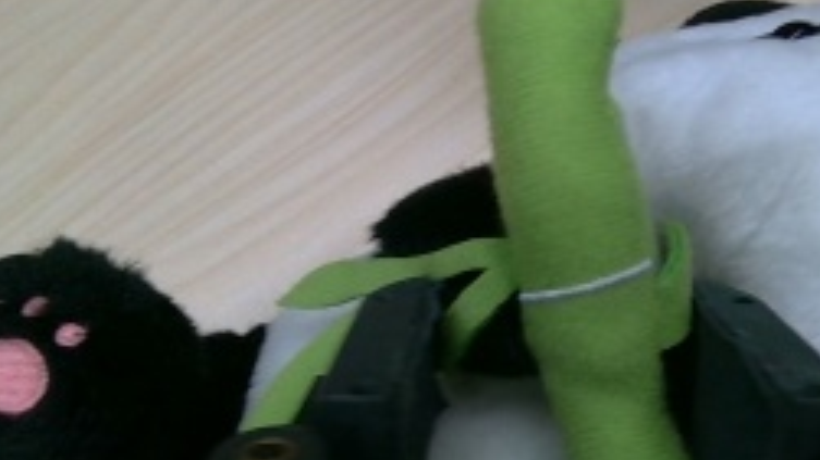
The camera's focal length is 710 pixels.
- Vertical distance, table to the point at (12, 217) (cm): 0.0
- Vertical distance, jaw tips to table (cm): 9.4
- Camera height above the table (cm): 20.3
